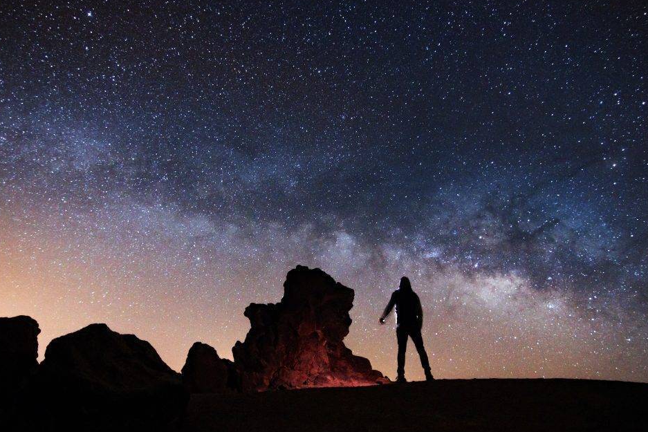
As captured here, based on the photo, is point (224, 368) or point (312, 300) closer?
point (224, 368)

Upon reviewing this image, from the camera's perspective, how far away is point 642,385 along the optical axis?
18.7 feet

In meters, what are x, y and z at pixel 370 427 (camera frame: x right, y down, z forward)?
(0.57, 2.60, 4.45)

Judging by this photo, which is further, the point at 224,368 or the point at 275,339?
the point at 275,339

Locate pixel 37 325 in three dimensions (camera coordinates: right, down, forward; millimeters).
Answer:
(-4229, 1640, 5546)

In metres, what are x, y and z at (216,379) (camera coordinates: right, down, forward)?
(-4.21, 6.47, 14.45)

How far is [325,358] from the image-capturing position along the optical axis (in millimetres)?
18779

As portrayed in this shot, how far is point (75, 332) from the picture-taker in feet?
16.9

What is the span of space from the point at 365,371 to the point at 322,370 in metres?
2.24

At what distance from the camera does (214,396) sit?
257 inches

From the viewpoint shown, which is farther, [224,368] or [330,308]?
[330,308]

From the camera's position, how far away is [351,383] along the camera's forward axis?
1770 centimetres

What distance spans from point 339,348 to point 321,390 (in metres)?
13.7

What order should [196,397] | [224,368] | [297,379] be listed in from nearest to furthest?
1. [196,397]
2. [224,368]
3. [297,379]

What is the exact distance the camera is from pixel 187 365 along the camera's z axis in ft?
47.6

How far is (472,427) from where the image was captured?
4.31 meters

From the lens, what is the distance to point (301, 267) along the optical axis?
789 inches

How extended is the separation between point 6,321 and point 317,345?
1513 cm

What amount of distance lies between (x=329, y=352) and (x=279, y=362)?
2648 mm

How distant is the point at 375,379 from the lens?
708 inches

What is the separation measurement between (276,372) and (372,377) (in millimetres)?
4724

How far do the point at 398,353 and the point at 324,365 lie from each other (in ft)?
36.5

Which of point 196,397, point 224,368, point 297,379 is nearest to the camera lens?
point 196,397
